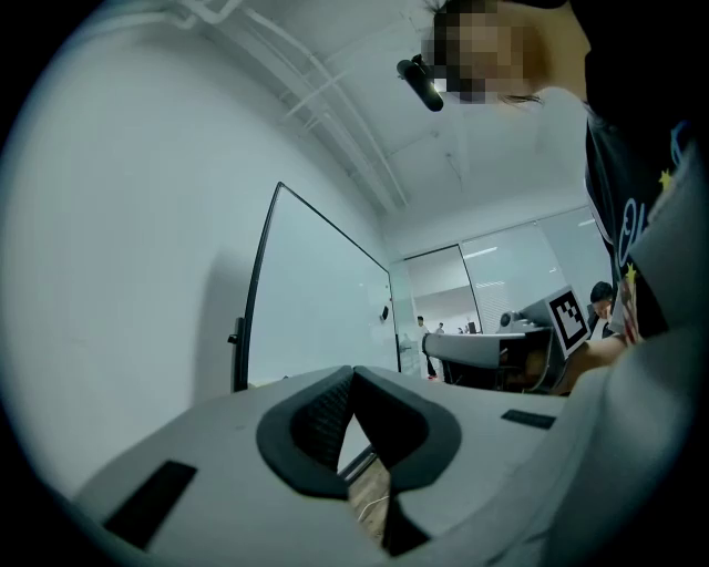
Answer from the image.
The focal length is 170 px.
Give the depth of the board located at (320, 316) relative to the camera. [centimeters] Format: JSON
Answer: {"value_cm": 61.5}
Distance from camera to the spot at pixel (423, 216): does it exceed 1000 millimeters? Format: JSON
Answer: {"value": true}
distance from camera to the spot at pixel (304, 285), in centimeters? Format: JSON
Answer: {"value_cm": 57.7}
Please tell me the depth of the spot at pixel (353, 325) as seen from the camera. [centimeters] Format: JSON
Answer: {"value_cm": 79.5}
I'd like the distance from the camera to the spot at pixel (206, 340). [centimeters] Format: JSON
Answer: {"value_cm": 49.2}
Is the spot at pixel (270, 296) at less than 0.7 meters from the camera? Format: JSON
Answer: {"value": true}
